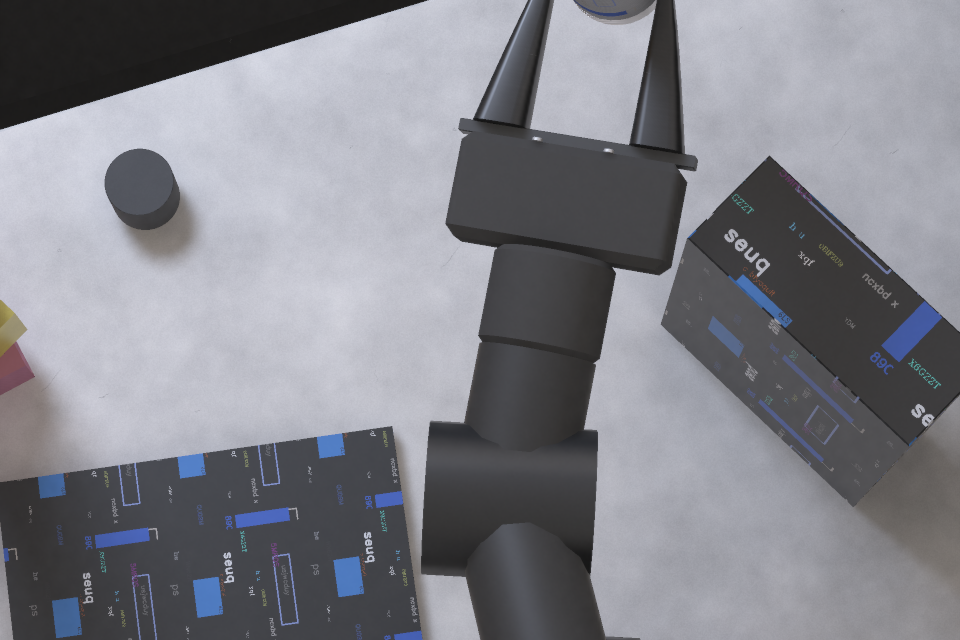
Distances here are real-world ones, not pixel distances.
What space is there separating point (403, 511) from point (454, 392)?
77mm

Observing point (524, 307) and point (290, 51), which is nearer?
point (524, 307)

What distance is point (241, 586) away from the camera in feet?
5.129

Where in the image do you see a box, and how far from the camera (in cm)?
[813, 331], 139.1 cm

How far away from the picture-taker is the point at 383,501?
1573mm

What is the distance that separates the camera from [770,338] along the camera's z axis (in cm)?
142.9

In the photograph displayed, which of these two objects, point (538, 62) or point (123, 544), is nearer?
point (538, 62)

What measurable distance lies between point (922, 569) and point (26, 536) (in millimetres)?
500

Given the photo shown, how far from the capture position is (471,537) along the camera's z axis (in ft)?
4.182

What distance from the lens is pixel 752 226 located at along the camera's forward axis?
1402 mm

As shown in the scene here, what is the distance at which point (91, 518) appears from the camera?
5.155 feet

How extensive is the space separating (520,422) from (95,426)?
0.392m

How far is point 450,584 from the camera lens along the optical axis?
5.175ft

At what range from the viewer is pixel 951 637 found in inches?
61.86

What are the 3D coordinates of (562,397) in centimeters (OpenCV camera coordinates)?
(3.8, 3.5, 128.8)

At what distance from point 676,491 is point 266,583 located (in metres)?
0.235

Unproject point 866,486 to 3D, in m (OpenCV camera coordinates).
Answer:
(0.208, 0.090, 1.520)
